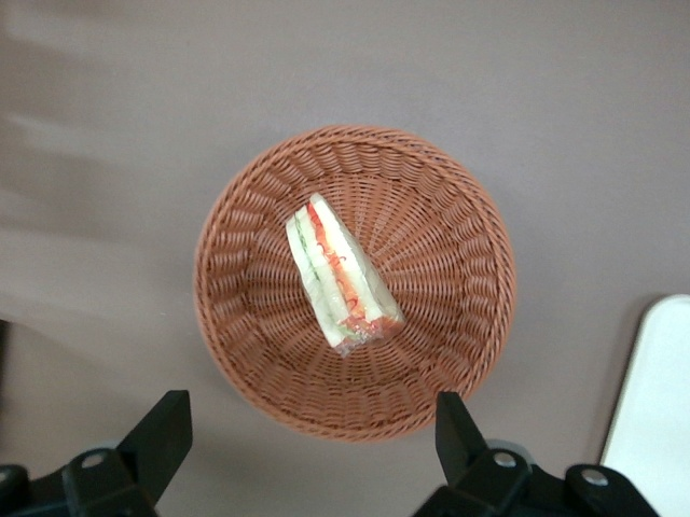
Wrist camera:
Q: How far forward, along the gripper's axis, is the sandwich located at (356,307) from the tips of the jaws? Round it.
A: 15 cm.
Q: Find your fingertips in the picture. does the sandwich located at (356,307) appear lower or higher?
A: Higher.
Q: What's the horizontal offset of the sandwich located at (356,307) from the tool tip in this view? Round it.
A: Right 2 cm.
